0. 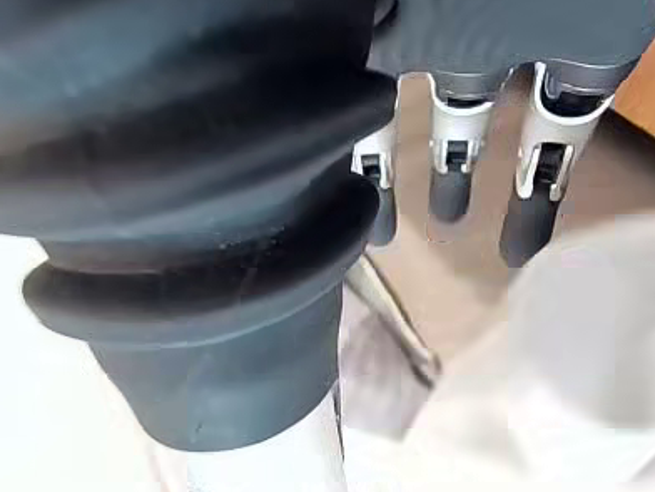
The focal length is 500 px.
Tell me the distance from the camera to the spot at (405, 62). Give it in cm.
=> It's roughly 8.2 centimetres from the lens.
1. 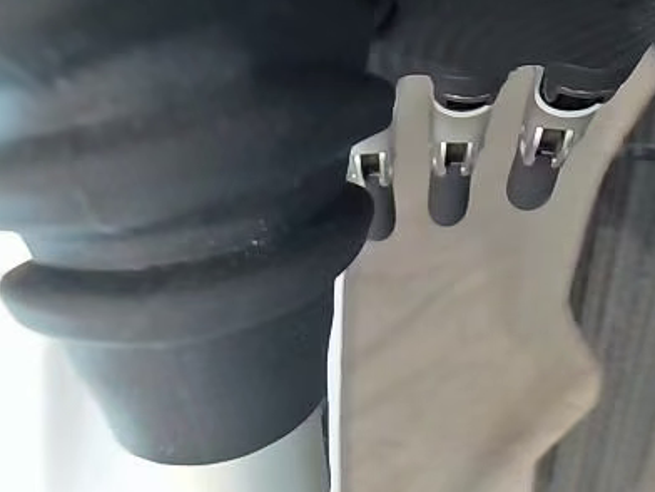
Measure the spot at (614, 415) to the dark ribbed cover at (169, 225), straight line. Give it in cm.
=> It's about 68.5 centimetres.
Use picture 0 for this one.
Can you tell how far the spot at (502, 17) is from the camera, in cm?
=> Roughly 7.2 centimetres.
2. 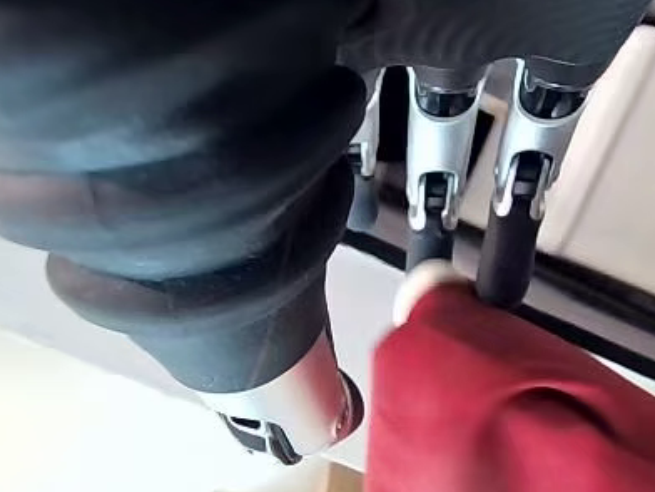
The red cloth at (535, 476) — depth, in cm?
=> Depth: 8.9 centimetres.
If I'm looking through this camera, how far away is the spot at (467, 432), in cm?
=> Close to 9.8 centimetres.
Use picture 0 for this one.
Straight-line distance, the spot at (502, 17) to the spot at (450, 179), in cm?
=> 11.3 centimetres or so.
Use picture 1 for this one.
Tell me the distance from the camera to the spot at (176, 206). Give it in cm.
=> 5.4 centimetres or so.
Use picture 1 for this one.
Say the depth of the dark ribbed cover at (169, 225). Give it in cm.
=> About 5.5 centimetres from the camera.
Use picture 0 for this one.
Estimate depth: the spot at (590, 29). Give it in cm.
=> About 7.5 centimetres from the camera.
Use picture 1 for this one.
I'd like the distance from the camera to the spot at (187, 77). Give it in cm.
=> About 4.9 centimetres from the camera.
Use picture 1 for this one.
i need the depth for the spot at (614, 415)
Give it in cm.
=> Approximately 58.8 centimetres.
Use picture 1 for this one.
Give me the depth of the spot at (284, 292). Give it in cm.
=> Its depth is about 6.0 centimetres.
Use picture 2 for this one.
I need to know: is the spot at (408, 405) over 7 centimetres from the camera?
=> Yes
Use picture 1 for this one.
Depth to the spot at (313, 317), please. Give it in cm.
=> Its depth is about 6.7 centimetres.
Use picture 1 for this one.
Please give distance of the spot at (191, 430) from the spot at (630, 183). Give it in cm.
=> The distance is about 58.1 centimetres.
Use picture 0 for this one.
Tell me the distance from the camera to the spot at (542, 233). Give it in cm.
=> 15.7 centimetres.
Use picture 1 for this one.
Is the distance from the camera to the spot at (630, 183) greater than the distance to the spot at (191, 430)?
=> Yes
